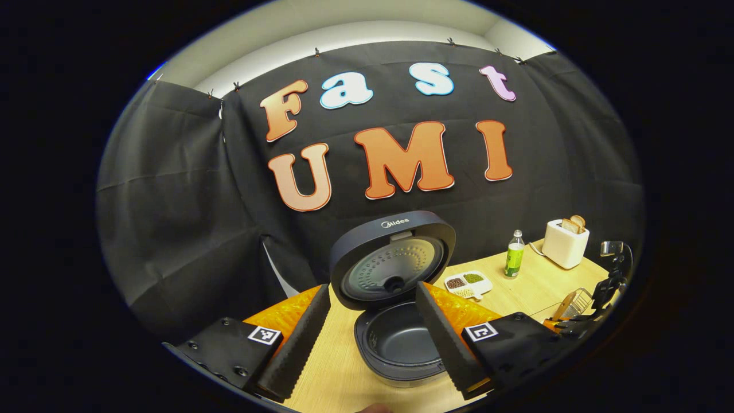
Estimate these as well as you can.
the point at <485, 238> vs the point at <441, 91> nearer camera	the point at <441, 91>
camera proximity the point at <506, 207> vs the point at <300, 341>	the point at <300, 341>
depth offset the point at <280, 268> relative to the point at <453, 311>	889 mm
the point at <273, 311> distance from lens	89 mm
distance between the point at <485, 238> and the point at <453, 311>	748 mm
